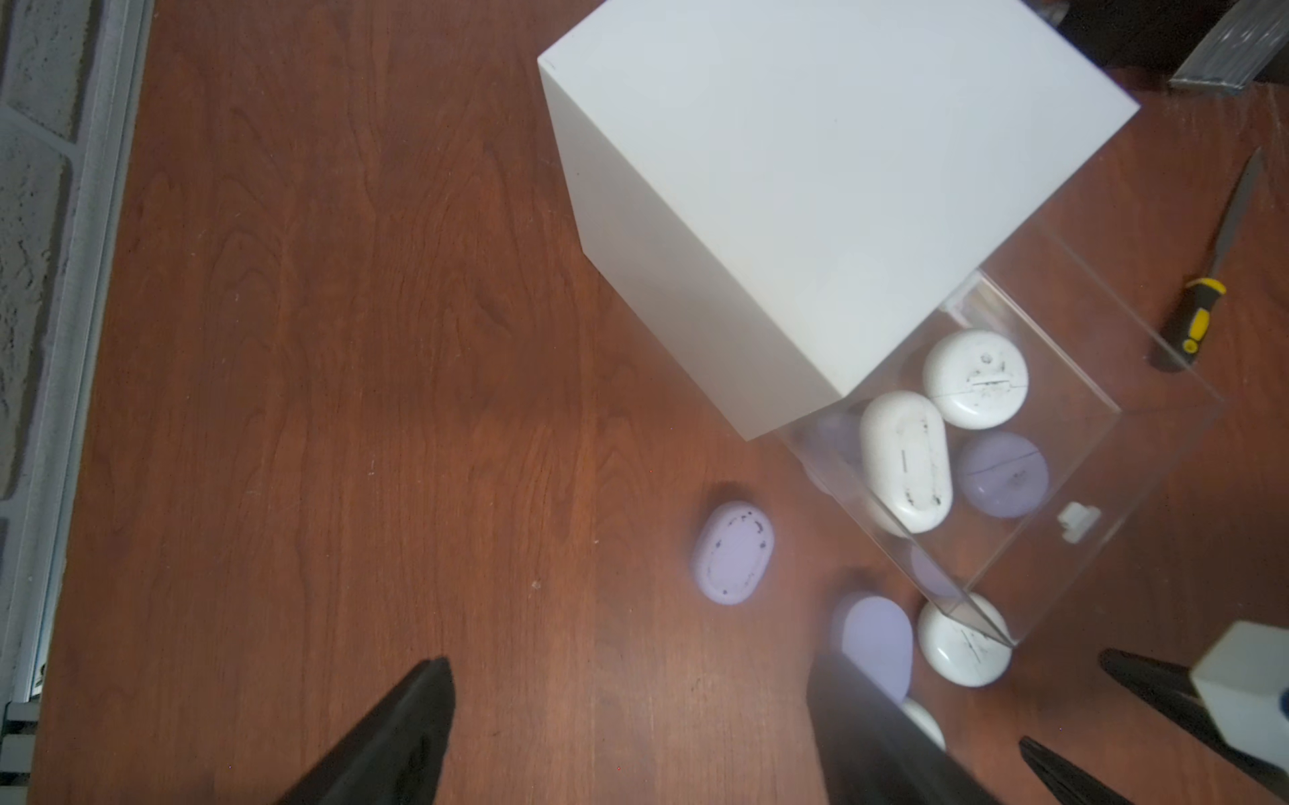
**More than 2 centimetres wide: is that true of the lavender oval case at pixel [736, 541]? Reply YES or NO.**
YES

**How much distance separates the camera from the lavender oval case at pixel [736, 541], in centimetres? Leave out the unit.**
26

